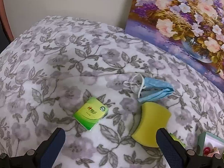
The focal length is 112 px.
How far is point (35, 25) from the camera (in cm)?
41.8
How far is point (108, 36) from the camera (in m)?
0.387
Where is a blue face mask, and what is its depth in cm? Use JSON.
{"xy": [154, 91], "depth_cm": 24.9}
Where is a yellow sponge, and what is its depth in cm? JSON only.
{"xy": [152, 127], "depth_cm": 21.3}
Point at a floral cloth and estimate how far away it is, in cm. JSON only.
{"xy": [52, 74], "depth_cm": 28.7}
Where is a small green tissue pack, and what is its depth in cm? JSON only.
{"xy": [90, 113], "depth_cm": 22.7}
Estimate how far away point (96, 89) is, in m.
0.281
